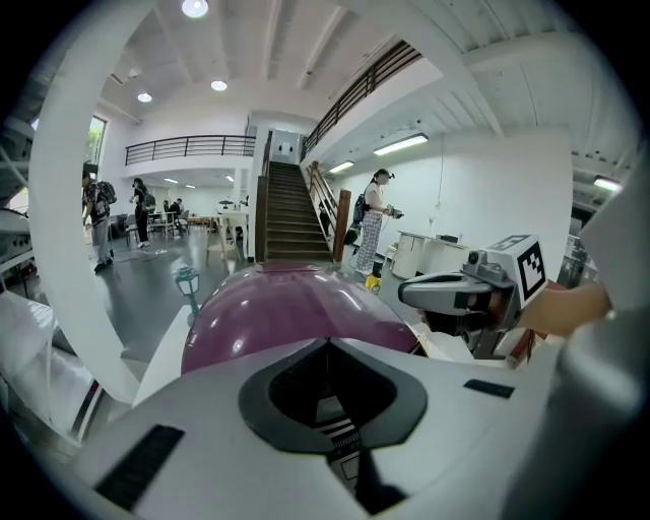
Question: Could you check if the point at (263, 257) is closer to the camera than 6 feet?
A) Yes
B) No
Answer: B

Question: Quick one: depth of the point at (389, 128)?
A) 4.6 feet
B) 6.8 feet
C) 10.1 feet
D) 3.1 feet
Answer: B

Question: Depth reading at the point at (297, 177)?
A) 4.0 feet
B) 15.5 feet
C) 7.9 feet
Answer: B

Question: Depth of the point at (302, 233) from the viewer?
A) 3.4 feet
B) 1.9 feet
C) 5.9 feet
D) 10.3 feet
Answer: D

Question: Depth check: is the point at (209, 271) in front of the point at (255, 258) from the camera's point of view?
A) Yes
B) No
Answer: A

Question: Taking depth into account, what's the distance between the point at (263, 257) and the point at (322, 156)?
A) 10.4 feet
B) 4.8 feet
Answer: A

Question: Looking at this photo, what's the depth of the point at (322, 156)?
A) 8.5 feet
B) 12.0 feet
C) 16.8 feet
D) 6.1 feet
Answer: B

